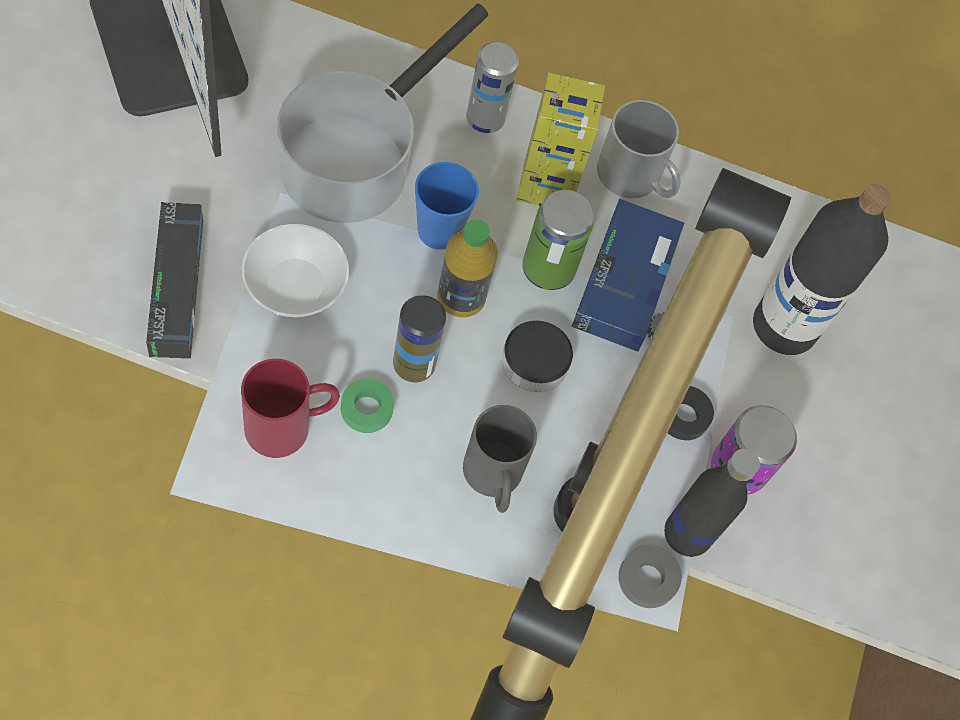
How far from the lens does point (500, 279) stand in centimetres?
175.9

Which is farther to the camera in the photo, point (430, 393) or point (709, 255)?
point (430, 393)

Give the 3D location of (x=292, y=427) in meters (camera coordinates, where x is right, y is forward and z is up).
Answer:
(-0.211, 1.551, -0.076)

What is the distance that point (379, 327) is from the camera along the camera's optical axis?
5.605 ft

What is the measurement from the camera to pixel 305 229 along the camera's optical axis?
5.626ft

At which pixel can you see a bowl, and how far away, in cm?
(295, 270), 172.4 cm

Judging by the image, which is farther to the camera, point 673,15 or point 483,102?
point 673,15

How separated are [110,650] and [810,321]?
3.836 feet

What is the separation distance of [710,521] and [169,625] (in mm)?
990

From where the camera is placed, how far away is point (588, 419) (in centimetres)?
168.9

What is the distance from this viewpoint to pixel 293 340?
168.6cm

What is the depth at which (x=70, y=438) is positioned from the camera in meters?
2.248

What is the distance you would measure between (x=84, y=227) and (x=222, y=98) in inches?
10.19

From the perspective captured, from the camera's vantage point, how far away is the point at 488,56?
1.743 meters

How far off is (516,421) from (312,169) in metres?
0.458

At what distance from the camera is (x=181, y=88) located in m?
1.814

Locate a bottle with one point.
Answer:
(467,270)

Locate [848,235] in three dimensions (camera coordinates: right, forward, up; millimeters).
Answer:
(411, 1536, 139)

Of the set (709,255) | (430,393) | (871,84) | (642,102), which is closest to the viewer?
(709,255)
